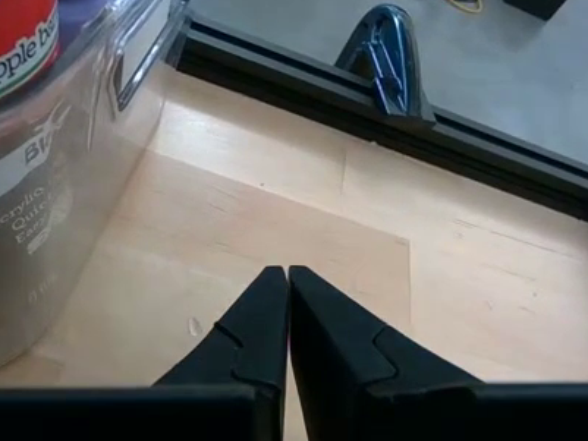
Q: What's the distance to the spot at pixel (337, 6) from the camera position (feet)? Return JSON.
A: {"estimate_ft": 6.5}
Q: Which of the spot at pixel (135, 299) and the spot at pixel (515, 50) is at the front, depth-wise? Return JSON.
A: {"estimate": "spot at pixel (135, 299)"}
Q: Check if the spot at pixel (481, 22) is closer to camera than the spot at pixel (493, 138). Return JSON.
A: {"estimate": false}
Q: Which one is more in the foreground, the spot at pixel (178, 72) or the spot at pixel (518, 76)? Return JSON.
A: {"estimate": "spot at pixel (178, 72)"}
